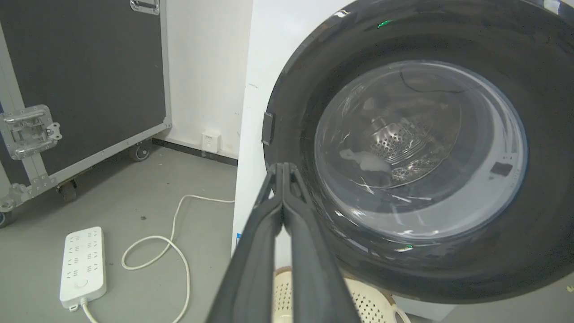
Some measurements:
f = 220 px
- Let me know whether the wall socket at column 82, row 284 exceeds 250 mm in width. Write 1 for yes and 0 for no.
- 0
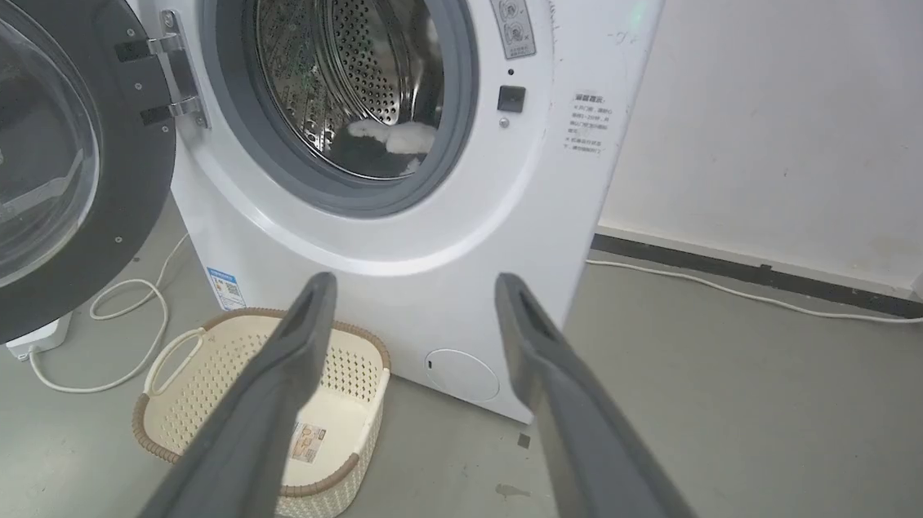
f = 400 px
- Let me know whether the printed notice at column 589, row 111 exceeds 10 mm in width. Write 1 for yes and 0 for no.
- 1
